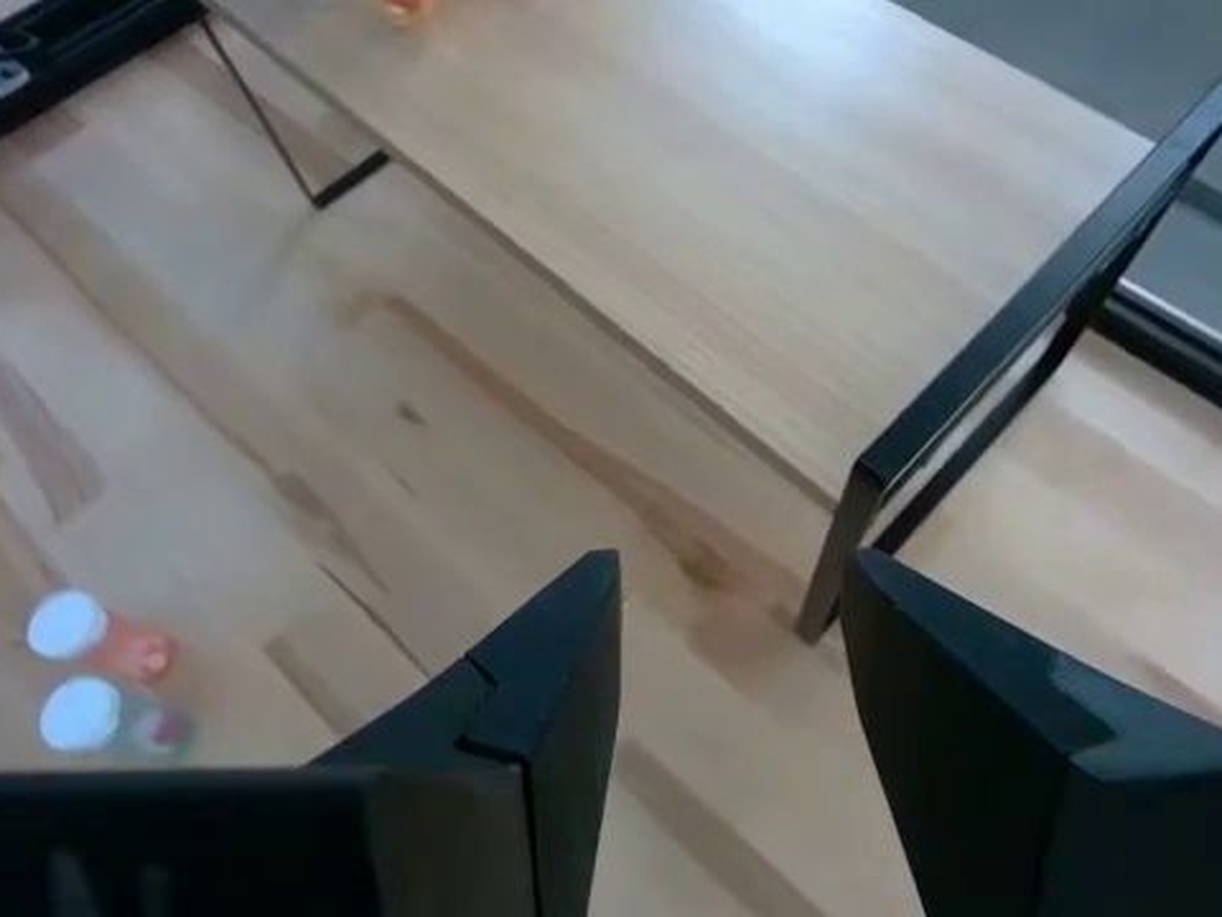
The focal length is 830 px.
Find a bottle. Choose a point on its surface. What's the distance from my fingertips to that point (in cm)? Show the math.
Where the fingertips would meet: pixel (754, 593), depth ≈ 10.9 cm
Bottle: pixel (85, 635), depth ≈ 32.4 cm
Ahead = object depth - fingertip depth = 32.4 - 10.9 = 21.5 cm
Right of the fingertips ≈ -24.3 cm
Down from the fingertips ≈ 5.4 cm
Straight-line distance = √(ahead² + right² + down²) = √(21.5² + (-24.3)² + 5.4²) = 32.9 cm
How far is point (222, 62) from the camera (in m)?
0.561
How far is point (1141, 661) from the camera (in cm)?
36.4
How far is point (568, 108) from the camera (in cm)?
32.6
